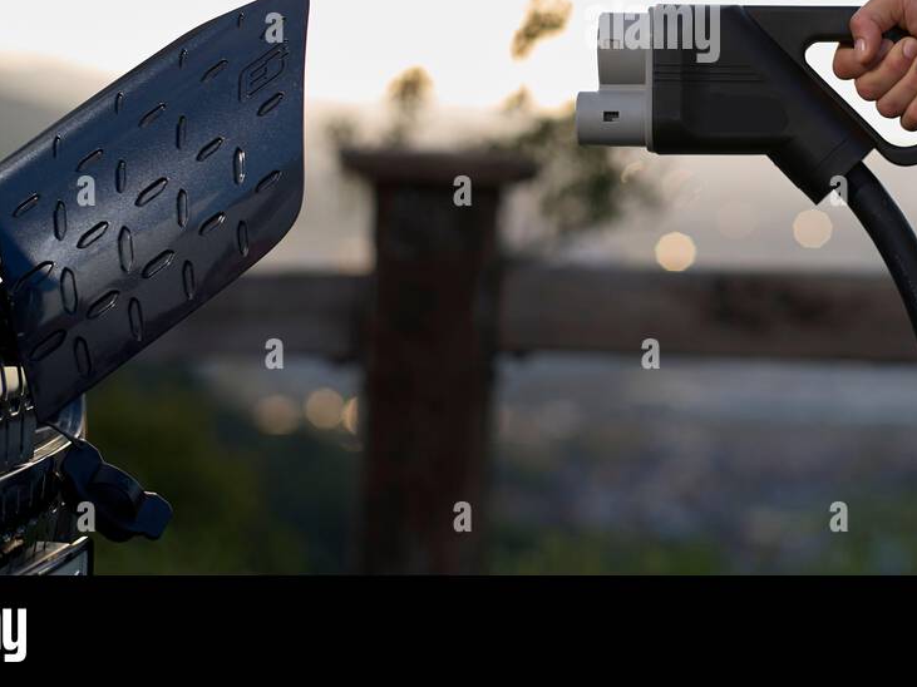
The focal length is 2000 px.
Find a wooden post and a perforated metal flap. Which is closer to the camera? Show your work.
Wooden post: pixel (429, 355), depth ~ 257.8 cm
Perforated metal flap: pixel (153, 193), depth ~ 109.6 cm
Depths: 109.6 < 257.8
Answer: perforated metal flap
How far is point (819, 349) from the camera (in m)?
2.60
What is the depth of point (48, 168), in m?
1.12
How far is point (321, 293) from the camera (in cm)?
263.0
